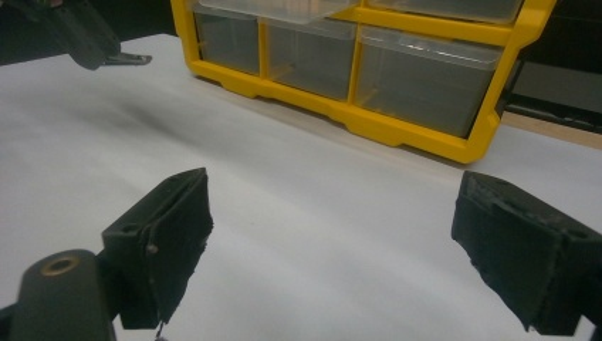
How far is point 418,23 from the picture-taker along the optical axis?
0.25 metres

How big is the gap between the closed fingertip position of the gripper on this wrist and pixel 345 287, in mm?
97

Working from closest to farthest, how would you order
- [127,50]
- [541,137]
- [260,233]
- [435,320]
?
[435,320], [260,233], [541,137], [127,50]

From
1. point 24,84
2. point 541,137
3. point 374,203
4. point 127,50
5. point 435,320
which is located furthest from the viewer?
point 127,50

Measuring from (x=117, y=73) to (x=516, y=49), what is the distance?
1.610 ft

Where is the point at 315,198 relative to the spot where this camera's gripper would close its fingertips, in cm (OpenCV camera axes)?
(0.3, 1.6, 13.4)

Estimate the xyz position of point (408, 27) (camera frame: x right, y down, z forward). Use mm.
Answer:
(90, -118, 256)

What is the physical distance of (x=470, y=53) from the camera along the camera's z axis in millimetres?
239

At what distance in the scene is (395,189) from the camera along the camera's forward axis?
25.8 centimetres

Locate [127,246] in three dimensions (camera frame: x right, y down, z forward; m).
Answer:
(-0.035, 0.015, 0.062)

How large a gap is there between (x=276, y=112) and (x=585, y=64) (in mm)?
1739

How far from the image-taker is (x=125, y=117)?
34.7 cm

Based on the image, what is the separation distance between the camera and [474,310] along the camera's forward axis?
0.17 metres

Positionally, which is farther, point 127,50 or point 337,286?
point 127,50

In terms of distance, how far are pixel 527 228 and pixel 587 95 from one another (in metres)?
1.94

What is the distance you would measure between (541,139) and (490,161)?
0.09m

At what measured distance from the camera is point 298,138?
0.32m

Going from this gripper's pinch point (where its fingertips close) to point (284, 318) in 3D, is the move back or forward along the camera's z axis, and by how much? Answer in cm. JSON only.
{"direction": "forward", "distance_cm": 5.5}

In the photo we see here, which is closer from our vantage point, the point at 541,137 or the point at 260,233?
the point at 260,233

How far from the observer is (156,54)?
529 mm

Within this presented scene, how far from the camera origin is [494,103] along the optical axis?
0.24 m

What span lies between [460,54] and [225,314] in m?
0.25

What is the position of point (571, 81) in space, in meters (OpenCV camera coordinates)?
(1.291, -0.421, 1.460)

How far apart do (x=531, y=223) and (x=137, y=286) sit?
8.7 cm

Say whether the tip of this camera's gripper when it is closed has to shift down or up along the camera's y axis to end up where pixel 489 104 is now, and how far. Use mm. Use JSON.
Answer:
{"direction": "up", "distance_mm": 59}

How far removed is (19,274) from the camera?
18.4cm

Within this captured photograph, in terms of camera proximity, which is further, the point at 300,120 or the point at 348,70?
the point at 300,120
